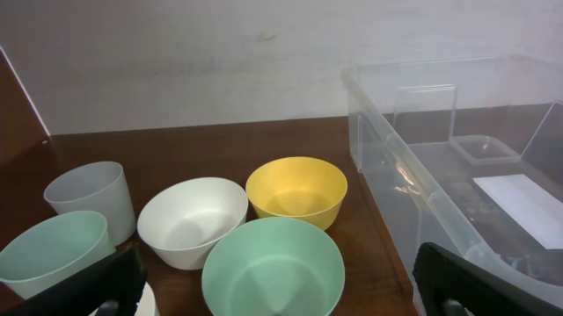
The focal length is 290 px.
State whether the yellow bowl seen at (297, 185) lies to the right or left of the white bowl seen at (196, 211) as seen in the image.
right
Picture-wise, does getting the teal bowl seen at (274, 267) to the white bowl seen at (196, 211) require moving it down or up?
up
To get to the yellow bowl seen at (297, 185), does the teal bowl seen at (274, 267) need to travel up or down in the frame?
up
